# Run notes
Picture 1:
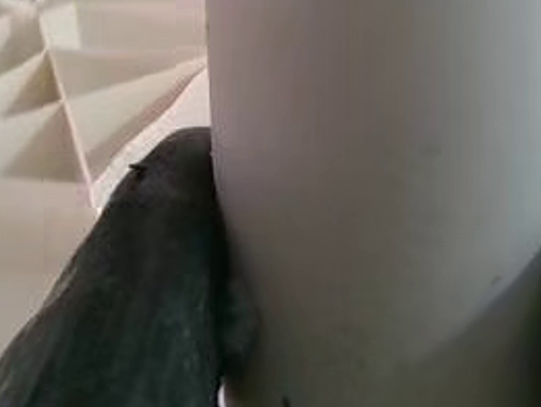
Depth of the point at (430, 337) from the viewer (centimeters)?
around 7.2 centimeters
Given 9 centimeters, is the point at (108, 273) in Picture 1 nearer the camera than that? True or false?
true
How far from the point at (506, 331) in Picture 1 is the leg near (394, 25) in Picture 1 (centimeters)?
around 2.9 centimeters
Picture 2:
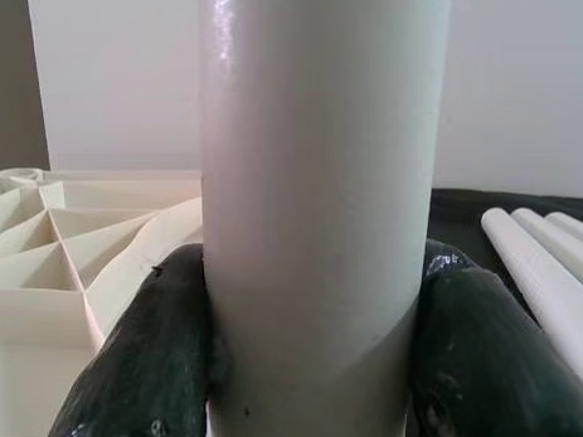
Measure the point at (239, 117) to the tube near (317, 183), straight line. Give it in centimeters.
around 1.3 centimeters
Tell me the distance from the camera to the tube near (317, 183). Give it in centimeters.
around 6.4 centimeters
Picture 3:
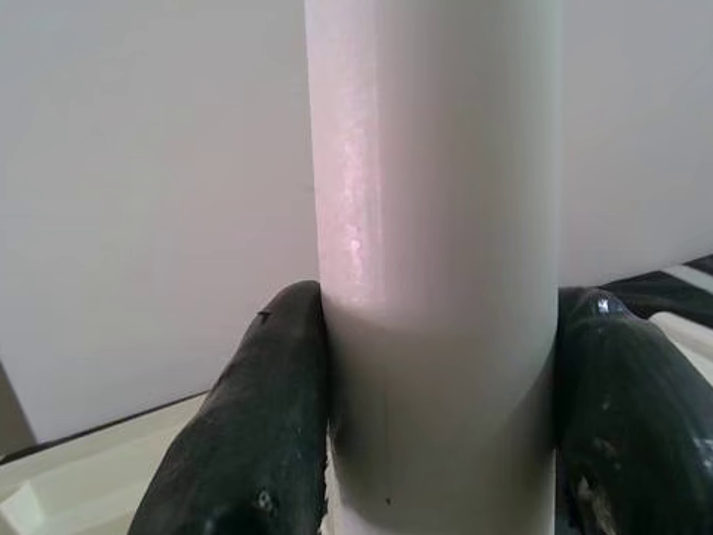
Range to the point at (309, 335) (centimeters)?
around 7.9 centimeters
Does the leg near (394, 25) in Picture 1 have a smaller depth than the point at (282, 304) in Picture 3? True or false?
true
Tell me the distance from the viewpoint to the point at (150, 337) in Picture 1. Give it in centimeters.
around 6.4 centimeters
